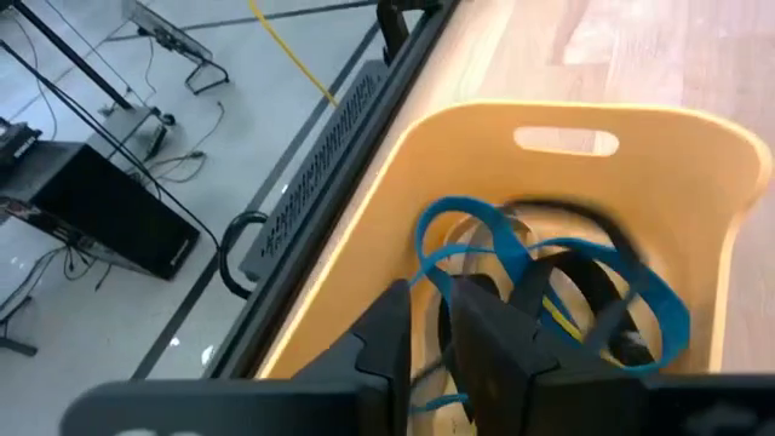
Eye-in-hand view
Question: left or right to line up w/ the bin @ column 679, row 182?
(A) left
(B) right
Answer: B

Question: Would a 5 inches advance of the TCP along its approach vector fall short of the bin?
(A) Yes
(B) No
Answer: B

